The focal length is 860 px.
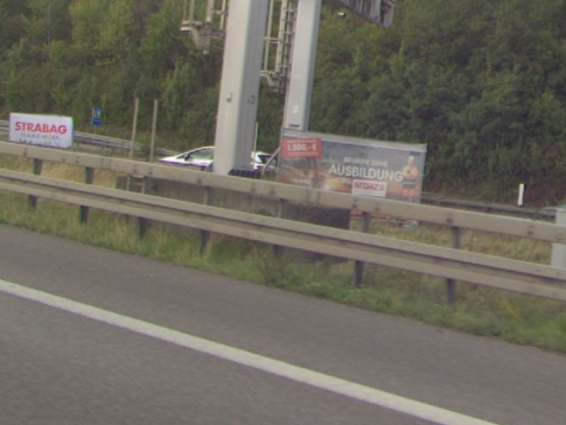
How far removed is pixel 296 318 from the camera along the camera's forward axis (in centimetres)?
848

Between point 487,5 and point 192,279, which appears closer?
point 192,279

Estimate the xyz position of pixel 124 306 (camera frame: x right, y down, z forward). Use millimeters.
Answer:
(-1381, 808, 8249)

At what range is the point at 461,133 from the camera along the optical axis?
55.7 meters

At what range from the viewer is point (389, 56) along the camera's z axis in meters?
65.0

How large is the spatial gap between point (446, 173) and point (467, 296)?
46.5m

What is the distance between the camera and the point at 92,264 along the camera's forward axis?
10.9m

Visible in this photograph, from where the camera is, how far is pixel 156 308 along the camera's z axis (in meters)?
8.29

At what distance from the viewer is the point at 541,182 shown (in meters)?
52.2

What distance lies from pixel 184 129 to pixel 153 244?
181ft

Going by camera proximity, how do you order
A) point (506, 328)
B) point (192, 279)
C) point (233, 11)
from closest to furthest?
point (506, 328) → point (192, 279) → point (233, 11)

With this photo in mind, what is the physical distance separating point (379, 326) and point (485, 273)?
4.33 feet

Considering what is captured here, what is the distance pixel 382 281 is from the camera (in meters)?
11.0

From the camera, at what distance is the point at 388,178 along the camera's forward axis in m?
20.4

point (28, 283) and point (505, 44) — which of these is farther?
point (505, 44)

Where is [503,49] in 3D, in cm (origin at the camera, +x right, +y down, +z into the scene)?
(1490, -1063, 5687)

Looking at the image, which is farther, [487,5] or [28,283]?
[487,5]

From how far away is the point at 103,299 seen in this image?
855 centimetres

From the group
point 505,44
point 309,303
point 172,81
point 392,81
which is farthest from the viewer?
point 172,81

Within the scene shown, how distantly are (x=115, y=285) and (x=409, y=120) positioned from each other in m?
49.5

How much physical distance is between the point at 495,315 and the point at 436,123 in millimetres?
48780

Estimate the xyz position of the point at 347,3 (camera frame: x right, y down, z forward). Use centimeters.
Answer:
(181, -563, 2407)

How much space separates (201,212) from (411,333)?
13.9ft
